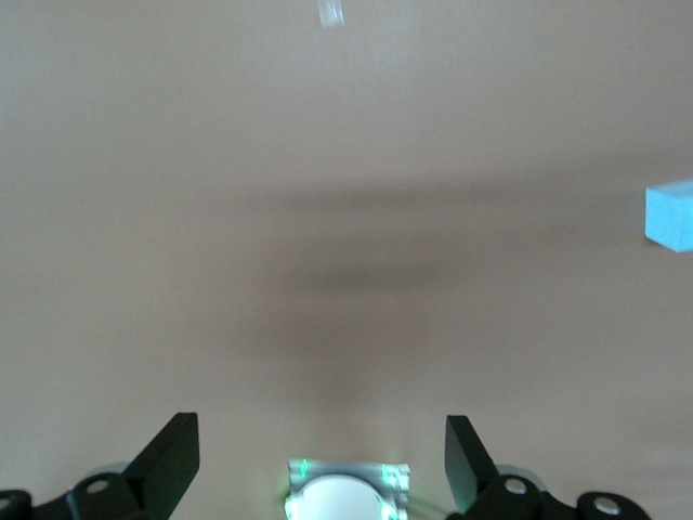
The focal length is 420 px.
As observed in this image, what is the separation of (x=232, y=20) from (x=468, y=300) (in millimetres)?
434

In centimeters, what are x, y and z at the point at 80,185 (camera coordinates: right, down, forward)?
(-34.3, -10.0, 52.9)

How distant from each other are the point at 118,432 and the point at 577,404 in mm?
721

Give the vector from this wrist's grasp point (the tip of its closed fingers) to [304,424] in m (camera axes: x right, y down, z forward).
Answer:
(-0.060, 0.186, 0.488)

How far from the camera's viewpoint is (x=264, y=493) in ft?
2.362

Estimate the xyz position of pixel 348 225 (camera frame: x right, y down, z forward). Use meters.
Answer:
(-0.002, -0.049, 0.528)

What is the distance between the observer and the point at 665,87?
44.4 centimetres

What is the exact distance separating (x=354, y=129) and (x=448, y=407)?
16.52 inches

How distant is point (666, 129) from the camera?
0.460m

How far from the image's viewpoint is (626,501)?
0.095 meters

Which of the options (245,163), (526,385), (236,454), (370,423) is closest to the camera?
(245,163)

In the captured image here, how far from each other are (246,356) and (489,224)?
1.264 feet

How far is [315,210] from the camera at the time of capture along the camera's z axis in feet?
1.716

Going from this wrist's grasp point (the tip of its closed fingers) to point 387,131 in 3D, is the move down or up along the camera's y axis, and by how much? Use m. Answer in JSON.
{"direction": "up", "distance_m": 0.215}

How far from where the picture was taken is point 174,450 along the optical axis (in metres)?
0.130

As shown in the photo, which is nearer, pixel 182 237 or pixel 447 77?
pixel 447 77

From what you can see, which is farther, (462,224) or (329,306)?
(329,306)

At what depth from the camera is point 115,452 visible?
27.71 inches

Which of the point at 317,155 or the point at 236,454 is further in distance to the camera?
the point at 236,454

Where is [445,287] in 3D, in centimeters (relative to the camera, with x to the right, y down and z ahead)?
(12.6, 3.0, 55.2)

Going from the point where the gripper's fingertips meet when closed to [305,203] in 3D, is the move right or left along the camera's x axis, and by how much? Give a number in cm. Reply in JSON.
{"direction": "left", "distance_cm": 4.4}

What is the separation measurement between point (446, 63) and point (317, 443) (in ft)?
1.866

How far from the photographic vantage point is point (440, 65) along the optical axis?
45.0 cm

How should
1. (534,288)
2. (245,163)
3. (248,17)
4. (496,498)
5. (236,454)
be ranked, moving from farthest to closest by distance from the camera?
(236,454)
(534,288)
(245,163)
(248,17)
(496,498)

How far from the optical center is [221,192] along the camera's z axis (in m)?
0.522

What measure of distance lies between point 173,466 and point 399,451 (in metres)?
0.597

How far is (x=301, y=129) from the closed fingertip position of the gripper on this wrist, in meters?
0.392
